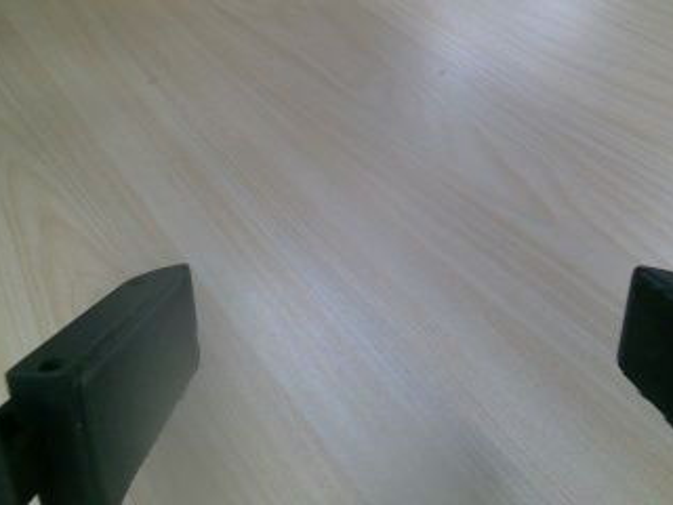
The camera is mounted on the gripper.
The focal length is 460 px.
**Question:** what depth is the spot at (x=331, y=259) at
(in centimeters) Format: JSON
**Answer:** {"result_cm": 18.4}

**Question:** From the camera's point of view, which is nearer: the spot at (x=64, y=276) or the spot at (x=51, y=47)? Format: JSON
**Answer:** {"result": "spot at (x=64, y=276)"}

**Question:** Say the depth of the spot at (x=617, y=32). (in centimeters) Format: JSON
**Answer:** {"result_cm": 26.8}

**Question:** How much more distant from the viewpoint is the spot at (x=28, y=129) than the spot at (x=531, y=247)? (in centimeters) Format: JSON
**Answer:** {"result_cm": 5.2}

